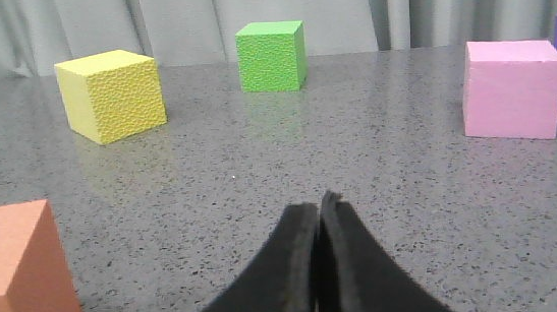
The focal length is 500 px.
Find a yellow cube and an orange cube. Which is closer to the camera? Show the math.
Yellow cube: pixel (111, 96), depth ≈ 40.4 cm
Orange cube: pixel (35, 304), depth ≈ 17.3 cm
Comparison: 17.3 < 40.4
Closer: orange cube
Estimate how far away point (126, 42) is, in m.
0.630
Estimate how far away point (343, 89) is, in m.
0.503
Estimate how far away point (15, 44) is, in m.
0.634
